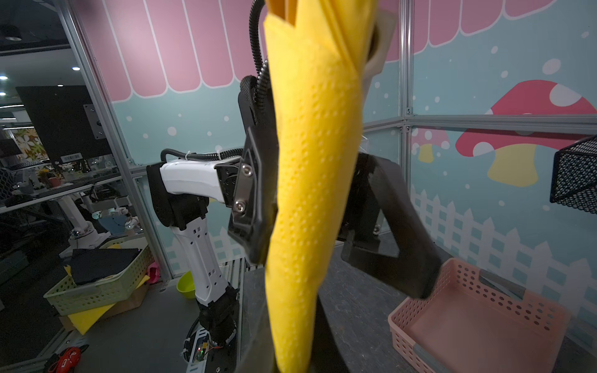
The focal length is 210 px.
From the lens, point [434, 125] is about 69.7 cm away.
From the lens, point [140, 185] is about 71.5 cm away.
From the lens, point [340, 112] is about 5.2 cm away.
